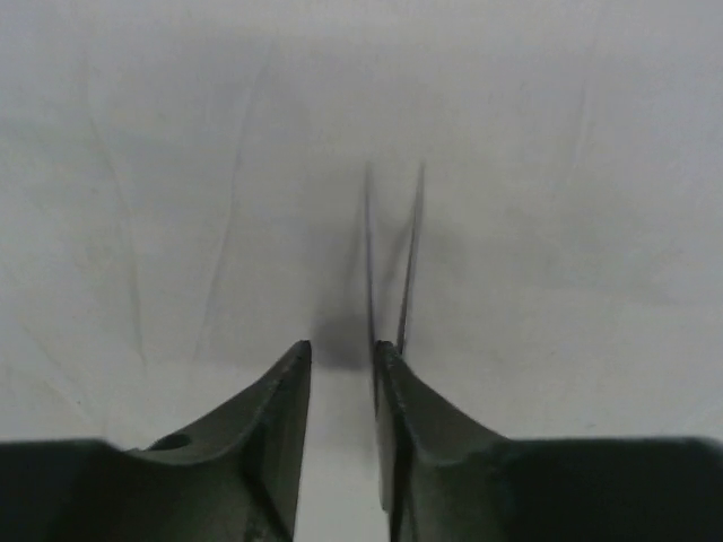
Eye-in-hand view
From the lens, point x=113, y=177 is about 0.138m away.
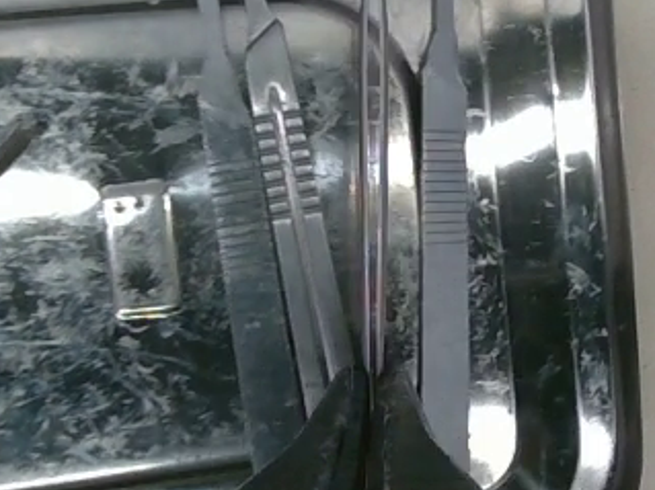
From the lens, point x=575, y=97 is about 0.151m away.
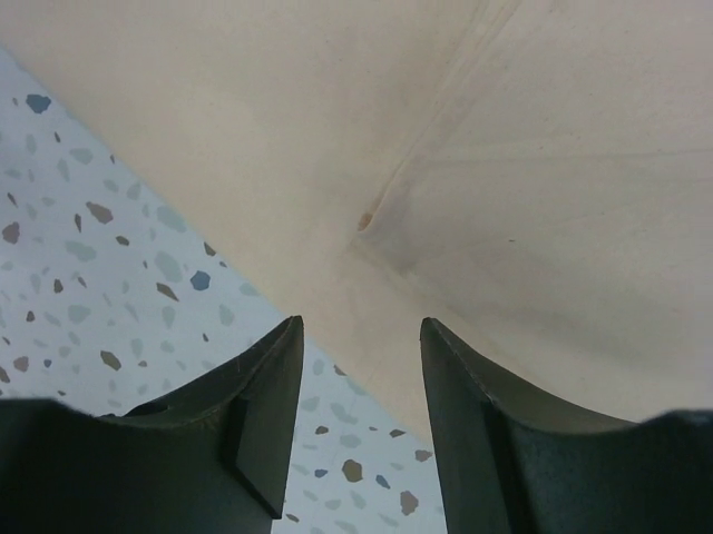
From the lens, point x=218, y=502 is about 0.068m away.
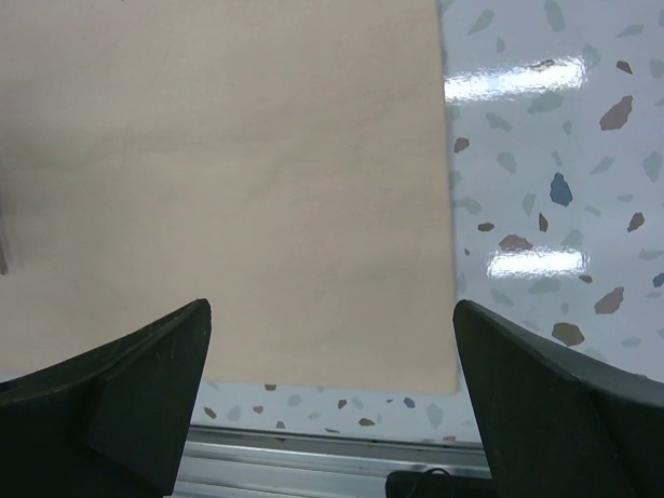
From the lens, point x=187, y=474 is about 0.415m away.
